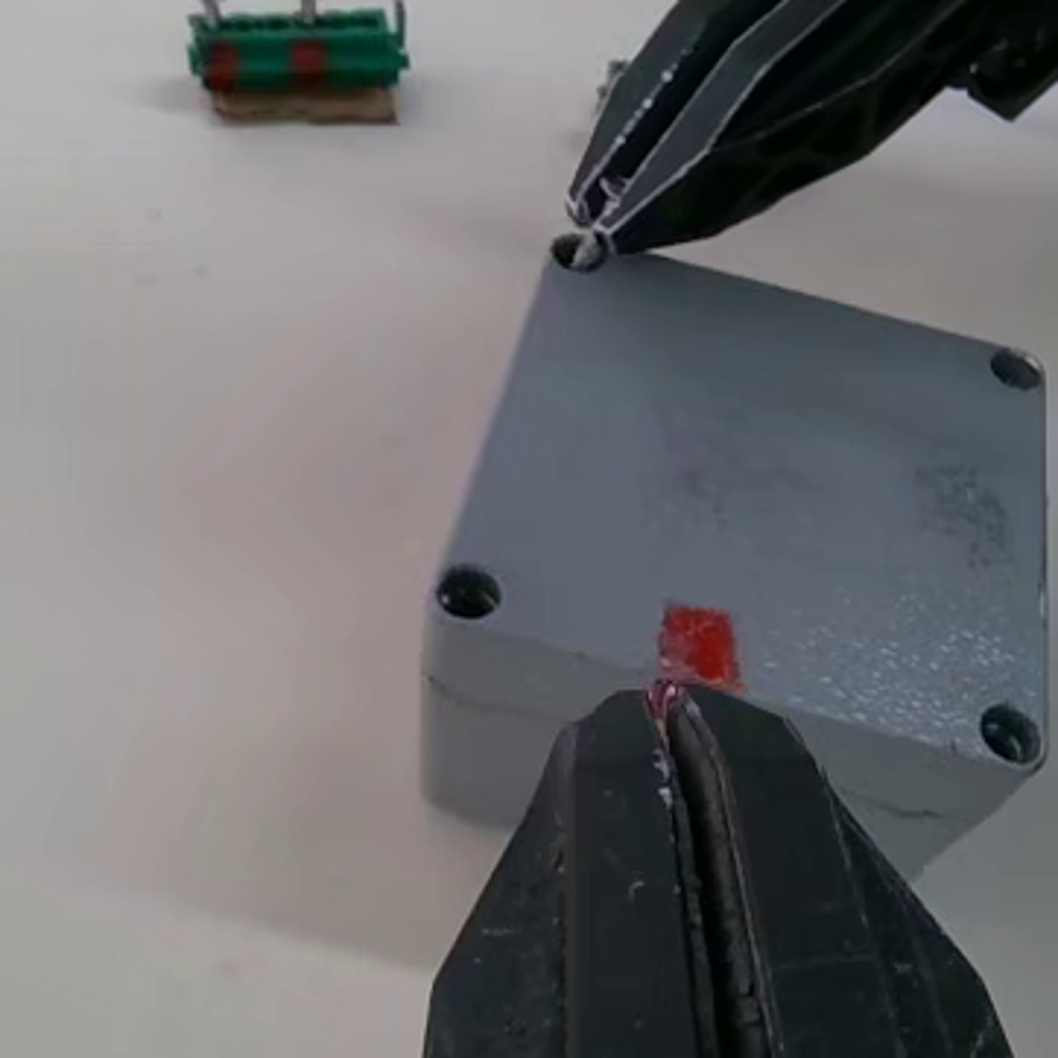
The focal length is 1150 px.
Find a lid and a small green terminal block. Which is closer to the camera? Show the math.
Lid: pixel (787, 524), depth: about 14.7 cm
Small green terminal block: pixel (299, 59), depth: about 25.4 cm
Compare the depths: 14.7 < 25.4
Answer: lid
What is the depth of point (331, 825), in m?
0.18
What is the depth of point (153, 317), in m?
0.23
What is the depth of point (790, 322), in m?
0.16
